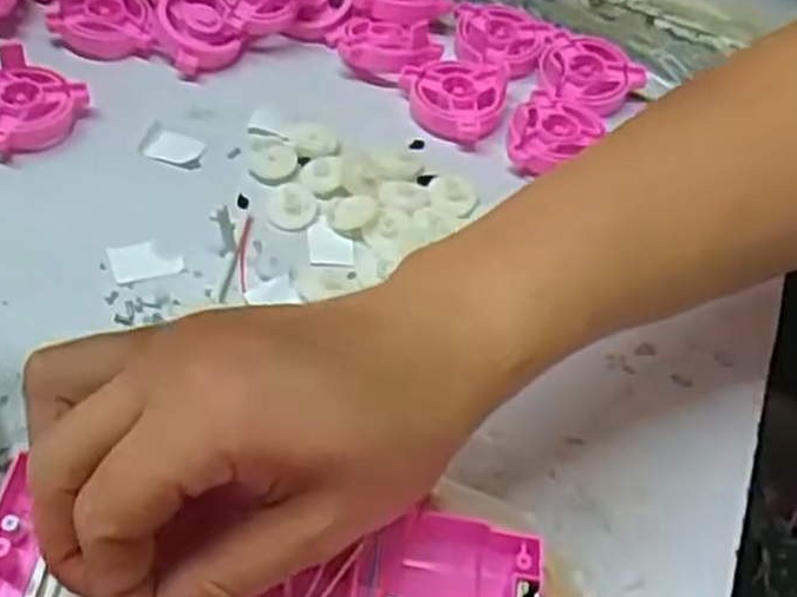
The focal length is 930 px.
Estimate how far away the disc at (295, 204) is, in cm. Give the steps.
Edge pixels: (266, 207), (318, 207)
True span ≈ 2.4 cm
Span in pixels = 318 - 266 = 52 px
Depth = focal length · true span / span in pixels = 930 · 2.4 / 52 = 42.9 cm
